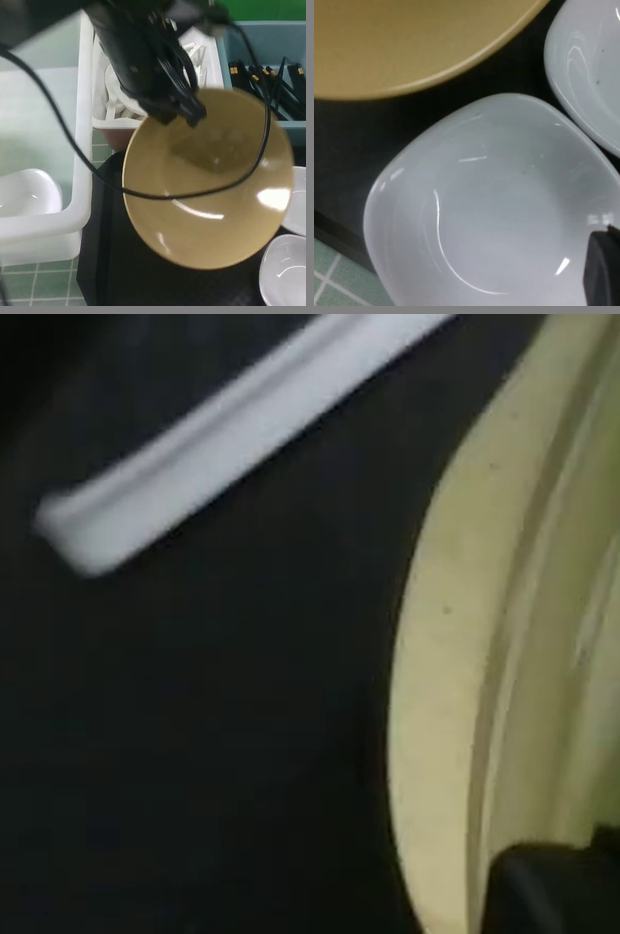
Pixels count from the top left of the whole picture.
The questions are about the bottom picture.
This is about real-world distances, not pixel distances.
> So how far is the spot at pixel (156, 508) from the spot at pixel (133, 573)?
Roughly 0.012 meters
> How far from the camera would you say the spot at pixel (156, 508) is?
Roughly 0.306 meters
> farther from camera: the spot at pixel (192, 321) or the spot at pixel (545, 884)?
The spot at pixel (192, 321)
